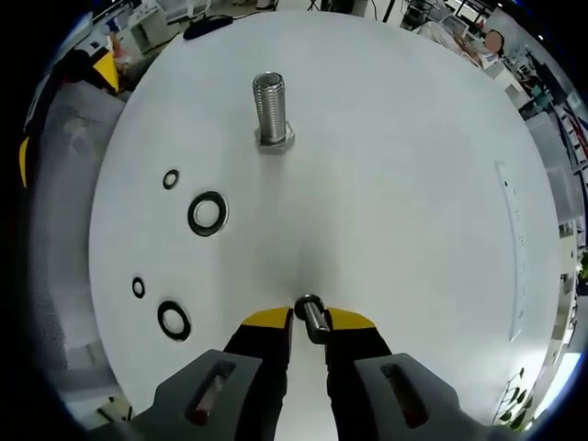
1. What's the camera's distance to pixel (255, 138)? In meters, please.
The depth is 0.150 m.
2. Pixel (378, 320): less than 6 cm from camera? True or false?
false
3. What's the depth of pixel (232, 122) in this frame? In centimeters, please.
15.4 cm or so.
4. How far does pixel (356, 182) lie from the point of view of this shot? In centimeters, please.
About 14.6 cm from the camera.
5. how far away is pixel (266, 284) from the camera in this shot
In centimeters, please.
Close to 12.8 cm.
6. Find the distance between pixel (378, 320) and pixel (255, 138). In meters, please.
Straight line: 0.175 m.
